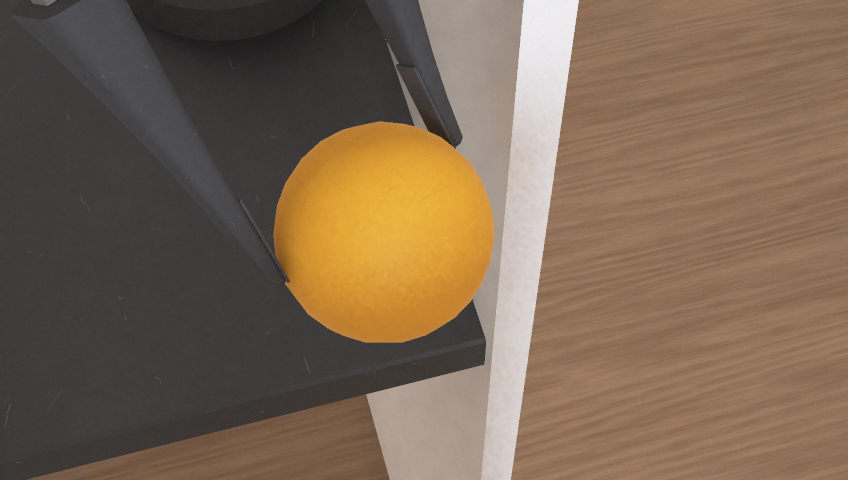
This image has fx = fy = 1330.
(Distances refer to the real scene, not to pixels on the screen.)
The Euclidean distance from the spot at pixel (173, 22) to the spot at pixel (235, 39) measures four centimetres.
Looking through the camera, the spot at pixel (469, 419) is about eighty-one centimetres away.
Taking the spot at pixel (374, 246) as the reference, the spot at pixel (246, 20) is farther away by thirty-four centimetres.
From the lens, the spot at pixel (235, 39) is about seventy-eight centimetres away.
